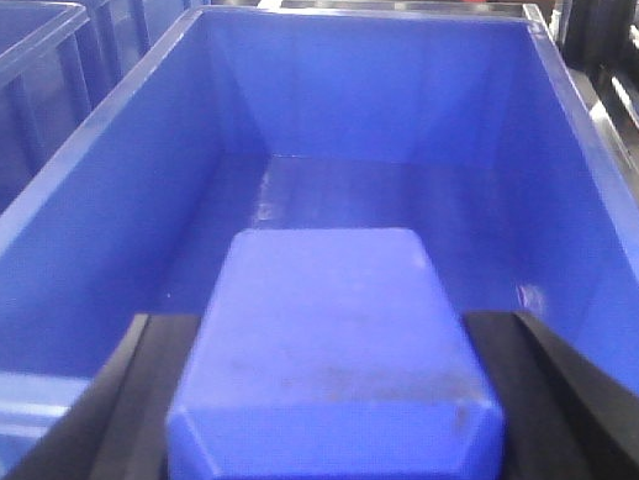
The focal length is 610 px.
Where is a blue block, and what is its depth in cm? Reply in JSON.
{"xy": [333, 388], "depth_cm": 7.3}
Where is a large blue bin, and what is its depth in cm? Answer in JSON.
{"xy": [443, 127], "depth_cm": 68.4}
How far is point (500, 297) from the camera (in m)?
0.520
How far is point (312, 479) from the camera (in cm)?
6.5
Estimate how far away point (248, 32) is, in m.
0.646
